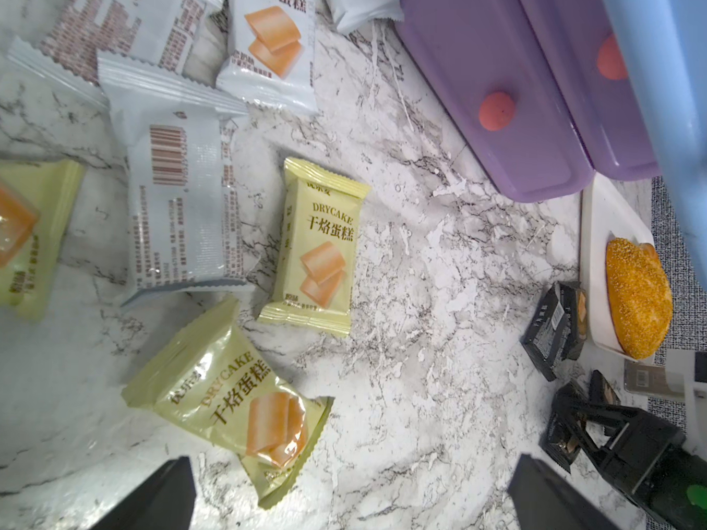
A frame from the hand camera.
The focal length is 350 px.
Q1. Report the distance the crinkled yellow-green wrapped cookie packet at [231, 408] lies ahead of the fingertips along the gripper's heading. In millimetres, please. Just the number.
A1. 45

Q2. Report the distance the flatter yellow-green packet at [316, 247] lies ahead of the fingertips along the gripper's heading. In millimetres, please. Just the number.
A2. 107

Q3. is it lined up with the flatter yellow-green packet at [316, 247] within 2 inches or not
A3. yep

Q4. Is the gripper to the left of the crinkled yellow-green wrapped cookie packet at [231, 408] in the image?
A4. nope

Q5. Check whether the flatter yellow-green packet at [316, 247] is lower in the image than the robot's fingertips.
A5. nope

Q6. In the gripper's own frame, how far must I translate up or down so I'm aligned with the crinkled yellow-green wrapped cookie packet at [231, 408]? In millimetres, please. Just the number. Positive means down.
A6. 23

